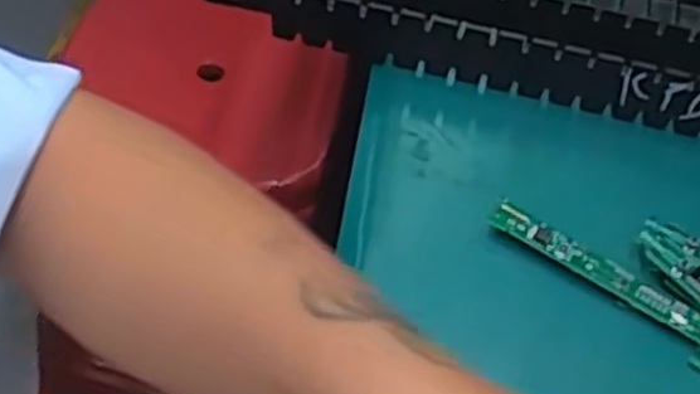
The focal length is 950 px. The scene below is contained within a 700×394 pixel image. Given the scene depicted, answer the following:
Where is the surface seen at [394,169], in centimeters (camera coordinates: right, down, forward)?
(2.0, -1.2, 42.7)

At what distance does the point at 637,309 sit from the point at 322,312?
0.578 ft

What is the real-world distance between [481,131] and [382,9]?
7.5 cm

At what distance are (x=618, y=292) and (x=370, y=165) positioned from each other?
0.408ft

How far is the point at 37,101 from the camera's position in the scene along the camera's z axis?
1.028 feet

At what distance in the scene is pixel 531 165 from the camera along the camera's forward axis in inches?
16.93

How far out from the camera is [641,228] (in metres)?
0.405

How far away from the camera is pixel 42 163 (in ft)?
1.087

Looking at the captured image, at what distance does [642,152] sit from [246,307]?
9.65 inches

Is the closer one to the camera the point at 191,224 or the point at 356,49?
the point at 191,224

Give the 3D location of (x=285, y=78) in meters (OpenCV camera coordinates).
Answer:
(-0.060, -0.109, 0.879)

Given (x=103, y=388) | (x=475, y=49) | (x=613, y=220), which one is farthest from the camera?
(x=103, y=388)

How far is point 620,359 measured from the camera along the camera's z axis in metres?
0.376

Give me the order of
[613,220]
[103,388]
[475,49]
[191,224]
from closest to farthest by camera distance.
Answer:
[191,224] → [613,220] → [475,49] → [103,388]

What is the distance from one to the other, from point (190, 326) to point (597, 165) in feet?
0.733

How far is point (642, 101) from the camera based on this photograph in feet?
1.455

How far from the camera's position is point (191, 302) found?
288 millimetres

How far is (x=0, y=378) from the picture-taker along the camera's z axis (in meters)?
0.980

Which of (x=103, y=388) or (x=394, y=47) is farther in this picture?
(x=103, y=388)

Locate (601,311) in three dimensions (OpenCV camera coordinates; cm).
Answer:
(10.2, 4.7, 38.3)

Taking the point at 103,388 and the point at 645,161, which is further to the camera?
the point at 103,388

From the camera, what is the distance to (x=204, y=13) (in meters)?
0.912

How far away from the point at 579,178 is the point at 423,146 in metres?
0.072
